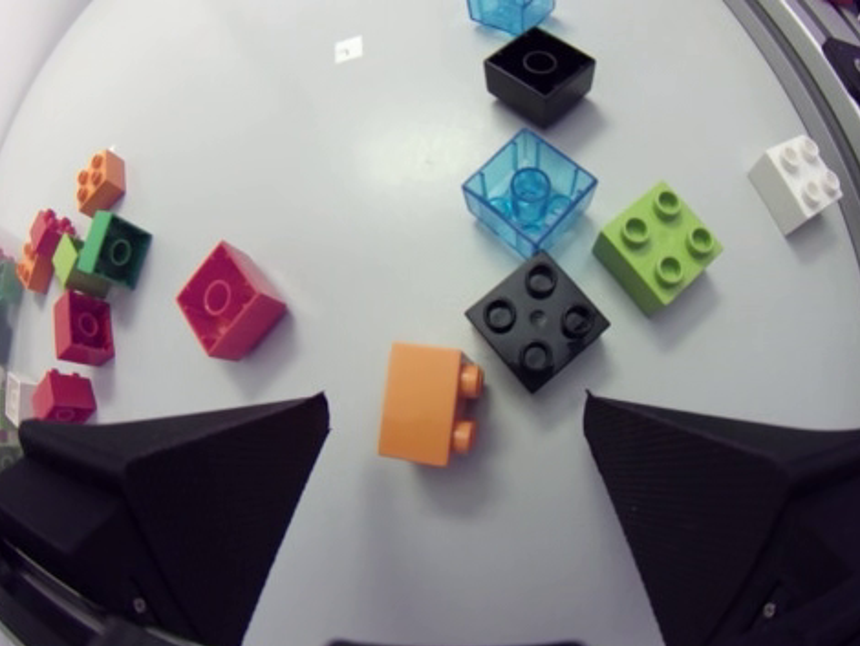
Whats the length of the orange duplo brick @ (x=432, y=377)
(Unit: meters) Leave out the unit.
0.031
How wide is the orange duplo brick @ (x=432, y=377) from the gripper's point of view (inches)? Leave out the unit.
0.8
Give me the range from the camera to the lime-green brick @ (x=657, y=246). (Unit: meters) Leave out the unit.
0.119
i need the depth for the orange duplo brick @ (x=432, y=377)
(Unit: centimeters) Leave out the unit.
10.7
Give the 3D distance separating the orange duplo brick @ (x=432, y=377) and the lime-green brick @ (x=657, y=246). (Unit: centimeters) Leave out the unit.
8.0
